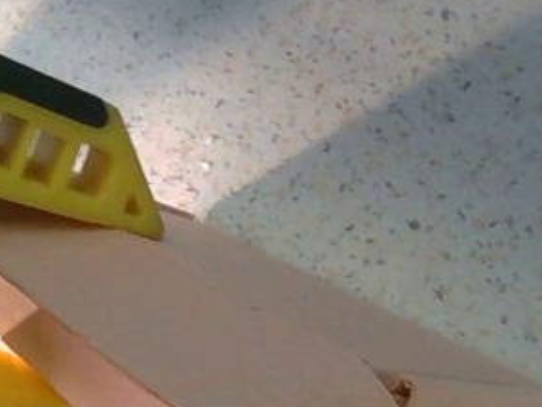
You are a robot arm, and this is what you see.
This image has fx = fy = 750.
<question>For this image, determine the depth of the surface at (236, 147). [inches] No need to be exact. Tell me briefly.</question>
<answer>The camera is 12 inches from the surface at (236, 147).</answer>
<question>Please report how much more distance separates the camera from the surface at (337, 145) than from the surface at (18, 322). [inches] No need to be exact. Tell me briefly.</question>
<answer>Estimated 4 inches.</answer>
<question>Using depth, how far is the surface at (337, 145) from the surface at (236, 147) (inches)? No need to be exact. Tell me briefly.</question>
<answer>Approximately 2 inches.</answer>
